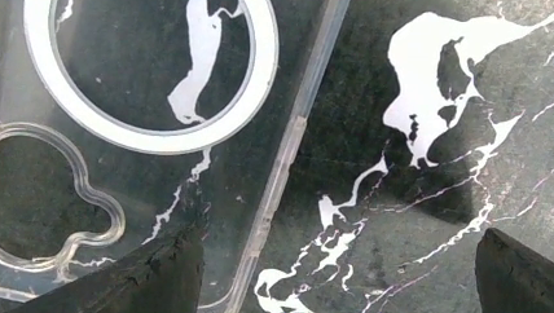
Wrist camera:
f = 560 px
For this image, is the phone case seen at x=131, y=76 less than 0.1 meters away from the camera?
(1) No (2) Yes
1
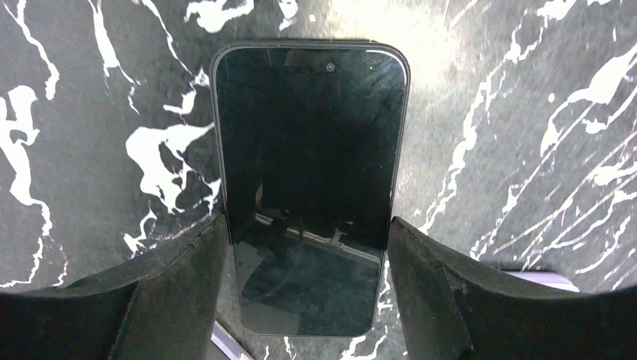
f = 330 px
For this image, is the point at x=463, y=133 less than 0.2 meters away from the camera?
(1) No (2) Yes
2
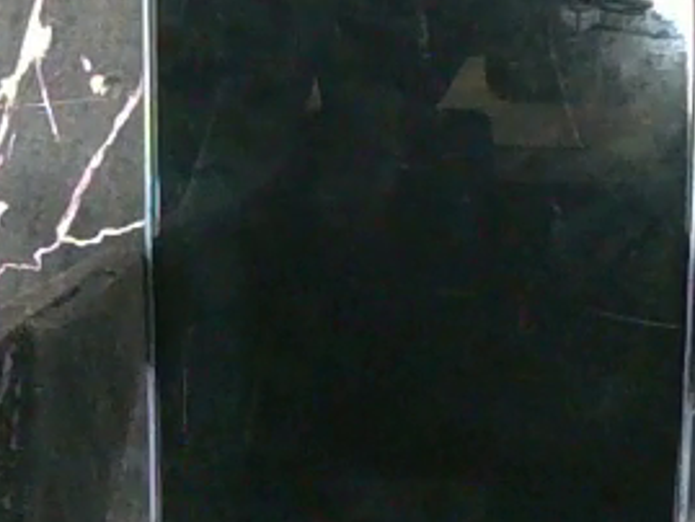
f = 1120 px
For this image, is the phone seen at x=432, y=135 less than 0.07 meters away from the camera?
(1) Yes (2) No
2
